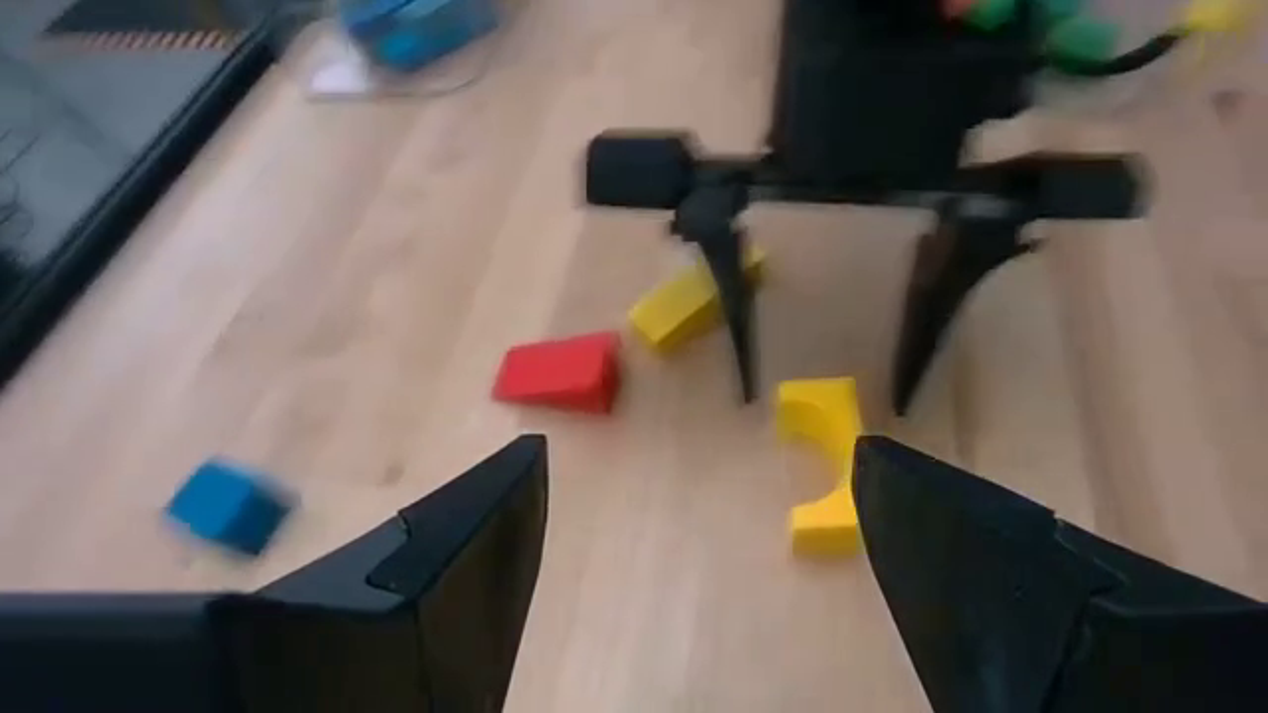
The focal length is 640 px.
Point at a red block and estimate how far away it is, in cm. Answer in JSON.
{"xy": [561, 375], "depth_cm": 28.6}
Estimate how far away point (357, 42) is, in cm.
46.8
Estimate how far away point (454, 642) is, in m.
0.07
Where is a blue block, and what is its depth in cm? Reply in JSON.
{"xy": [230, 506], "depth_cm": 26.5}
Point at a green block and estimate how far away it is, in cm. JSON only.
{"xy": [1080, 38], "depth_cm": 36.4}
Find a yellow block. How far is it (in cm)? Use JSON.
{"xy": [817, 408], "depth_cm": 24.8}
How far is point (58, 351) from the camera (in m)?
0.36
